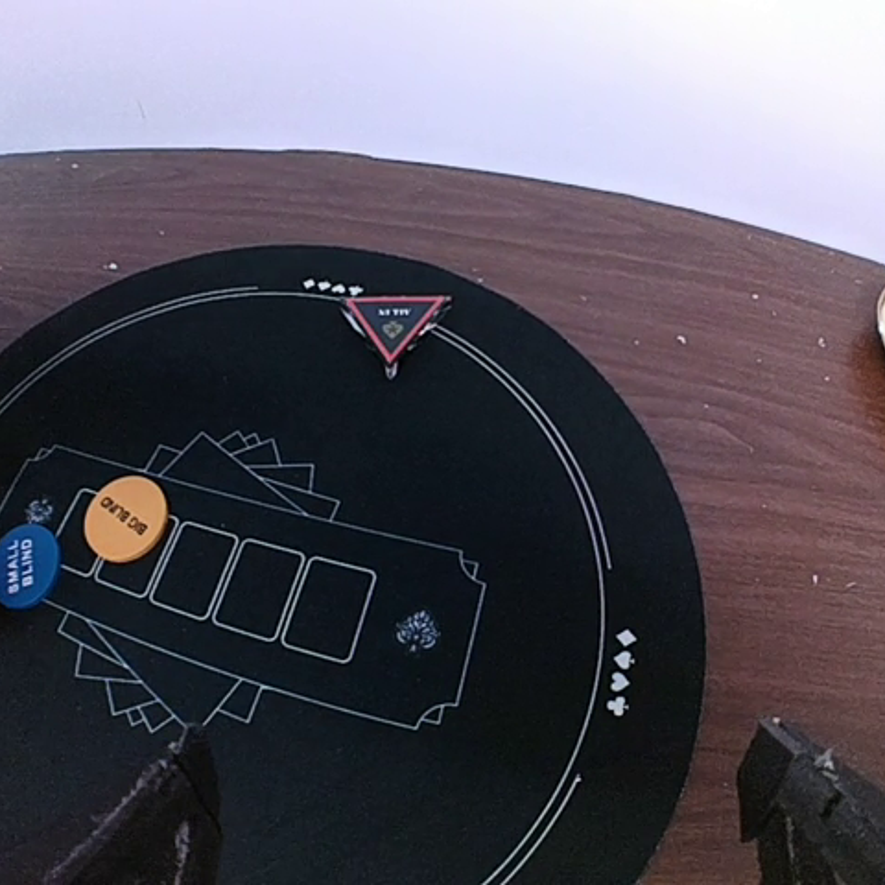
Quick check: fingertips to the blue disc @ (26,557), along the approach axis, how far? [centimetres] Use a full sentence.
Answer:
Looking down the gripper's axis, the fingertips are behind the blue disc @ (26,557) by 15.7 centimetres.
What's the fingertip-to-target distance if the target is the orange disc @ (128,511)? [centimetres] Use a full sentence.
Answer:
The gap between the jaw tips and the orange disc @ (128,511) is about 26.8 centimetres.
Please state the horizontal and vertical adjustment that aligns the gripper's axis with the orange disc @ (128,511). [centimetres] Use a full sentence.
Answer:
To center the orange disc @ (128,511) on the tool axis, the gripper moves 18.2 centimetres to the left and 6.3 centimetres down.
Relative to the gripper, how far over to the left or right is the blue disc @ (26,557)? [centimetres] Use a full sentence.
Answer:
The lateral shift required before the jaws line up with the blue disc @ (26,557) is 24.0 centimetres to the left.
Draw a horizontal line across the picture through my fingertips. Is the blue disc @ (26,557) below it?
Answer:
No.
